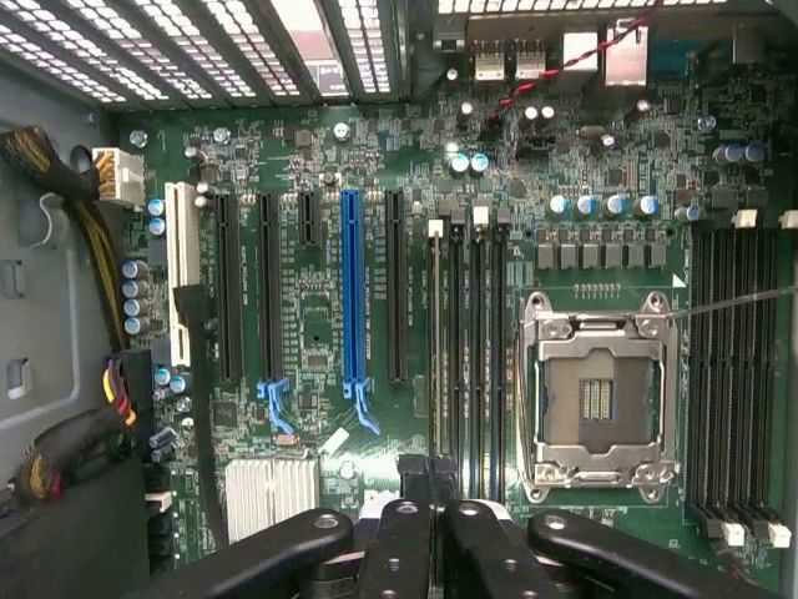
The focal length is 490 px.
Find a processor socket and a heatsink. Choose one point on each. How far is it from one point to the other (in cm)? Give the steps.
Processor socket: at (600, 371), depth ≈ 23.4 cm
Heatsink: at (272, 489), depth ≈ 24.0 cm
Gap across the image ≈ 16.9 cm
Depth gap = 24.0 − 23.4 = 0.6 cm
Distance = √(gap across the image² + depth gap²) = √(16.9² + 0.6²) = 16.9 cm
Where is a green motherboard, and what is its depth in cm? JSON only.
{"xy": [600, 261], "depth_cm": 23.3}
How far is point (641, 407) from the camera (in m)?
0.23
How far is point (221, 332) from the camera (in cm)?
23.8
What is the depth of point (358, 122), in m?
0.24
